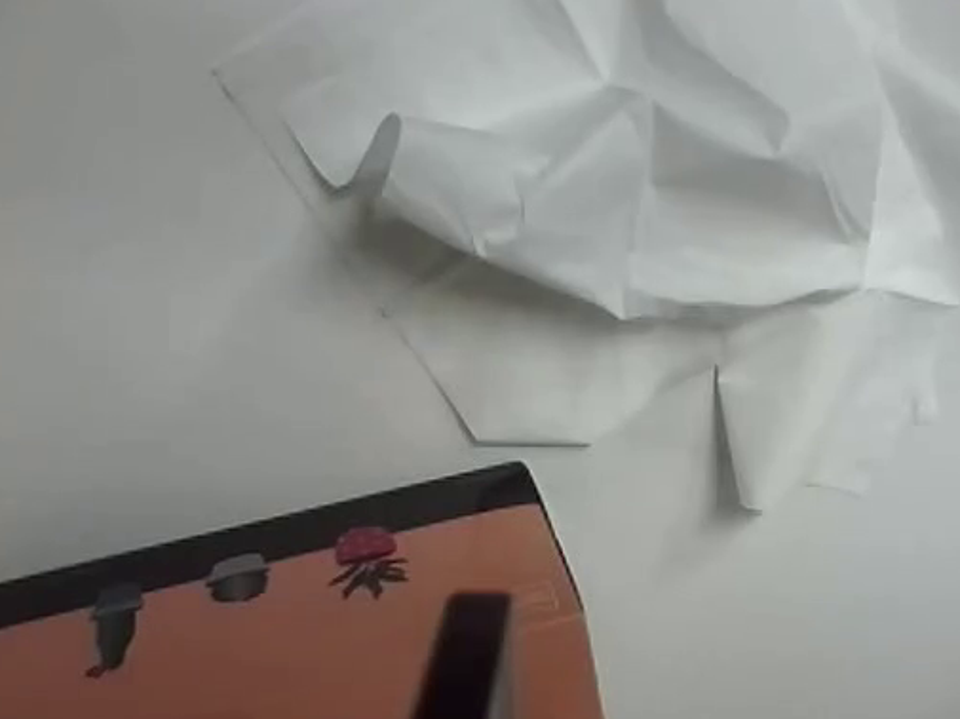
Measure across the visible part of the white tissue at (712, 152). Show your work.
Real size: about 22.7 cm
Endpoints: (422, 361), (890, 26)
Size in the image = sqrt((890 - 422)^2 + (361 - 26)^2) = 576 px
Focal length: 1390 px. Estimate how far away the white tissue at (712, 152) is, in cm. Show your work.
Distance from the camera = focal length * real size / size in the image = 1390 * 22.7 / 576 = 54.8 cm
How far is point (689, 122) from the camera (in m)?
0.501
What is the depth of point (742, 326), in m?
0.587
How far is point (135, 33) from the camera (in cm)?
48.2
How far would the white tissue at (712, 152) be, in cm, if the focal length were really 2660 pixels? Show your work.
Distance from the camera = focal length * real size / size in the image = 2660 * 22.7 / 576 = 104.8 cm
